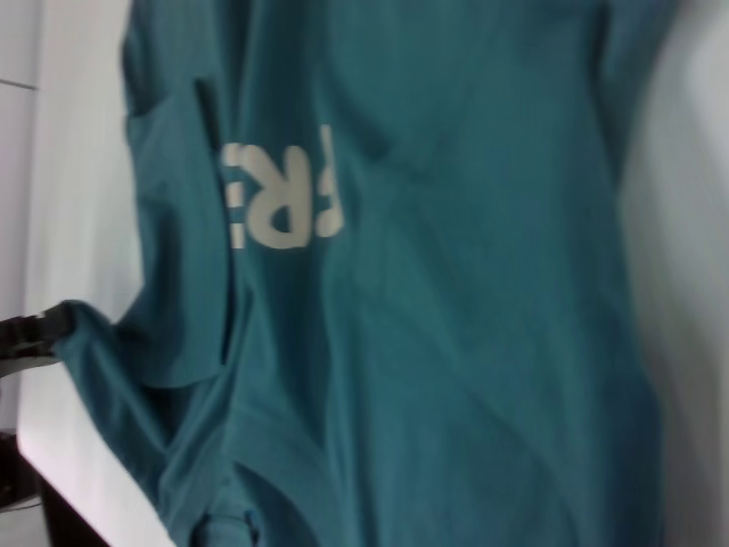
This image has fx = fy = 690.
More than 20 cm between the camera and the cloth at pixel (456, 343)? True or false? True.
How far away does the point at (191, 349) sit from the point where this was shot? Around 41.8 cm.
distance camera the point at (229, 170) Around 36.7 cm.
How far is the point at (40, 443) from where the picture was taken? Around 70.8 cm.
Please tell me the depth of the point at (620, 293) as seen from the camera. Around 20.3 cm.
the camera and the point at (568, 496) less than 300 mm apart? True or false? True.
